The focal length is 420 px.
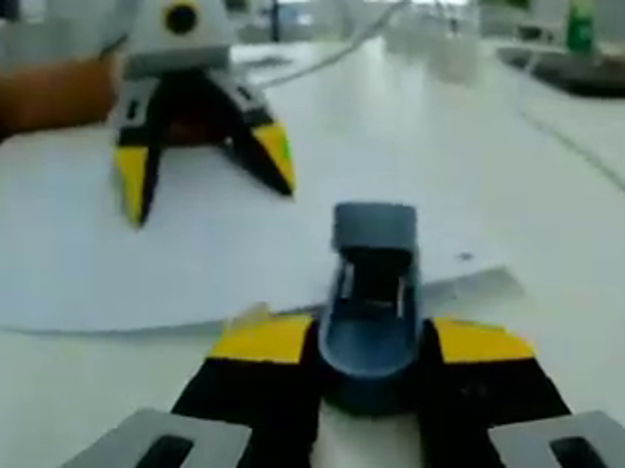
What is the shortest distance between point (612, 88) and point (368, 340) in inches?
19.97

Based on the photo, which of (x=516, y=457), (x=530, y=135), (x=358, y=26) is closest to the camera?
(x=516, y=457)

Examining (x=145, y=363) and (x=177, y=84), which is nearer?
(x=145, y=363)

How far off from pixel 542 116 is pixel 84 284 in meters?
0.401

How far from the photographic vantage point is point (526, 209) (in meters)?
0.207

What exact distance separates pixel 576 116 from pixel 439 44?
258 mm

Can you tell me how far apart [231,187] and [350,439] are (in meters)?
0.182

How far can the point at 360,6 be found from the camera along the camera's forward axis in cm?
421.7

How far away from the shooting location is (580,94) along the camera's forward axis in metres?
0.427

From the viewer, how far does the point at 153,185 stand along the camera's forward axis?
24.5 cm

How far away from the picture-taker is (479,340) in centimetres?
9.5

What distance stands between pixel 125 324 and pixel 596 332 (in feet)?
0.555

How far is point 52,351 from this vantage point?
0.130 meters

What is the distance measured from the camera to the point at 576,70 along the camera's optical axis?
471mm

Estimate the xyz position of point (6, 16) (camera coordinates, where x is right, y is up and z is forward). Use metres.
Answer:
(-2.523, 1.478, 2.373)

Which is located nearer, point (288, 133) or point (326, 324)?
point (326, 324)

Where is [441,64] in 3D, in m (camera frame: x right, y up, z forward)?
(0.182, 0.236, 0.540)

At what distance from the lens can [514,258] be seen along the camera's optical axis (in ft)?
0.558

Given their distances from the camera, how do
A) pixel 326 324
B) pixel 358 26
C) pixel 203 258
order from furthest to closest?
pixel 358 26, pixel 203 258, pixel 326 324

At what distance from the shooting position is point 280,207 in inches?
9.05

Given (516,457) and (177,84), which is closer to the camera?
(516,457)

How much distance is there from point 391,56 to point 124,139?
0.666 metres

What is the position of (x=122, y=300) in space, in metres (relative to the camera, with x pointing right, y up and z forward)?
(-0.077, -0.031, 0.160)
